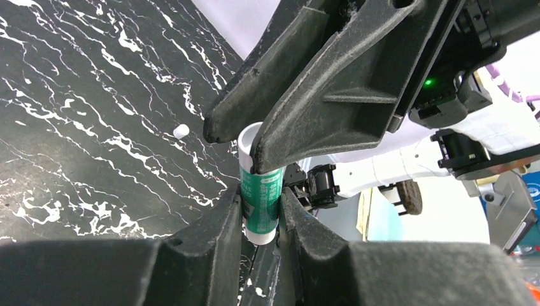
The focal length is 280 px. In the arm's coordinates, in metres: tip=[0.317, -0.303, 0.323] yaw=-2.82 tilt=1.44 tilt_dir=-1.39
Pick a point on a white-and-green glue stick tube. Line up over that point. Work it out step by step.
White-and-green glue stick tube: pixel (261, 185)
Spot straight below the gripper: (81, 251)
Error right in the picture ≈ -0.027 m, after correcting for the viewing angle (in raw pixels, the point is right of the landing spot)
Error up in the picture ≈ -0.014 m, after correcting for the viewing angle (in raw pixels, the point is above the landing spot)
Picture right, in the arm's axes = (cos(yaw), sin(yaw)) = (cos(-2.82), sin(-2.82)) = (-0.949, -0.316)
Picture up, in the arm's axes = (-sin(yaw), cos(yaw)) = (0.316, -0.949)
Move = error right * picture right + error up * picture up = -0.027 * (-0.949, -0.316) + (-0.014) * (0.316, -0.949) = (0.021, 0.022) m
New position = tip + move = (0.317, -0.303) + (0.021, 0.022) = (0.338, -0.281) m
Length of the move = sqrt(0.021^2 + 0.022^2) = 0.030 m
Lined up before moving (within 0.02 m)? 0.030 >= 0.02, so no
